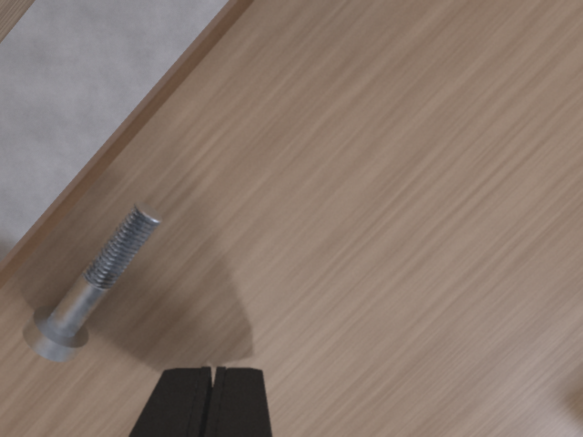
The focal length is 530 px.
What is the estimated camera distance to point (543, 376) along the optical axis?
140mm

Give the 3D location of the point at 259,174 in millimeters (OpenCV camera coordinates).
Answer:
(-6, -9, 105)

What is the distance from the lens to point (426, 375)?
13.2 centimetres

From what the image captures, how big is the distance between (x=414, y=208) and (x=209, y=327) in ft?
0.167

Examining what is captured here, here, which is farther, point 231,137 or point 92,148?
point 92,148

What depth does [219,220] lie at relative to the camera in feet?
0.351

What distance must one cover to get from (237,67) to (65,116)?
86.0cm

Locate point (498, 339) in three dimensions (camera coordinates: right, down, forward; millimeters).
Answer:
(51, 30, 132)

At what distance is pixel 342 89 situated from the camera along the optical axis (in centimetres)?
10.3

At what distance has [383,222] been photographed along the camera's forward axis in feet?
0.375

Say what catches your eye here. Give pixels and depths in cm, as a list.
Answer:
- bolt [66,321]: 9.9 cm

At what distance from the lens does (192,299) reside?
11.2cm

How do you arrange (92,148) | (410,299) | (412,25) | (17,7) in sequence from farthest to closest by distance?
(92,148), (17,7), (410,299), (412,25)

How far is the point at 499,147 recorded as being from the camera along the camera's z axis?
0.114m

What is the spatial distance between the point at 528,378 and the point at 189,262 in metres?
0.094

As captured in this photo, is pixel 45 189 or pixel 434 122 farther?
pixel 45 189

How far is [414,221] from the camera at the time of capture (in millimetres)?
116

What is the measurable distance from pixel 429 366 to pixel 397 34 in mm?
78
